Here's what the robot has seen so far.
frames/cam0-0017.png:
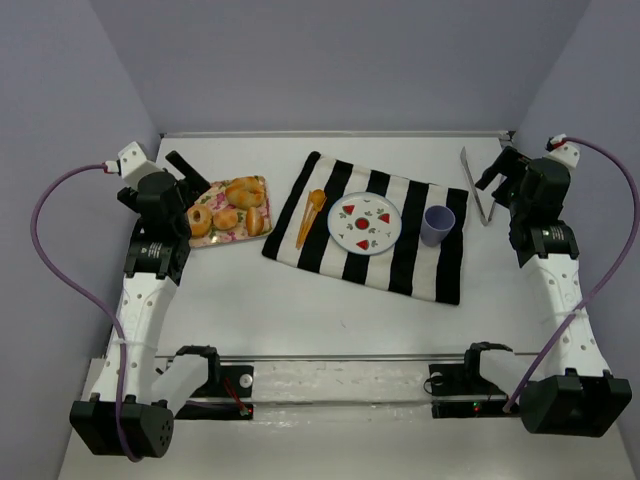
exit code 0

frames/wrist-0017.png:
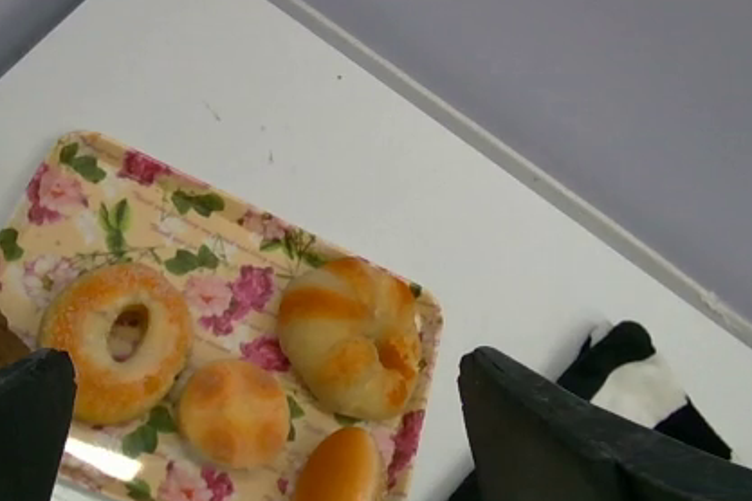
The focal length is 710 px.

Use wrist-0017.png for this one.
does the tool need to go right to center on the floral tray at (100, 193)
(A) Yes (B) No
B

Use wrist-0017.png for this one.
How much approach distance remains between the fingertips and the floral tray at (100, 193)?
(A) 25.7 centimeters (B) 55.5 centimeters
A

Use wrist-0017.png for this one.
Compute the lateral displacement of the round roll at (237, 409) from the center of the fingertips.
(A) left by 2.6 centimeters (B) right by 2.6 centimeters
A

